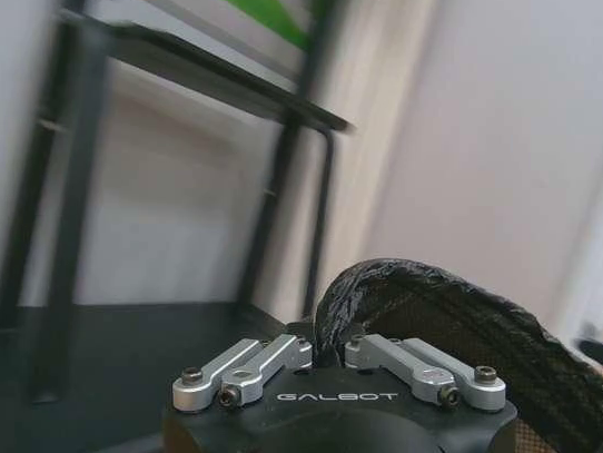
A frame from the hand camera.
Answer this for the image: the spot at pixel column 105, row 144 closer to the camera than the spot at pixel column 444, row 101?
yes
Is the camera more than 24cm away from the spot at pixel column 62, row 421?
yes
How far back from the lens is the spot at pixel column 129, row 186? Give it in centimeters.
about 90.5cm
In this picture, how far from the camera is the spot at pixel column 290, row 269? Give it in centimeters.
about 114.2cm
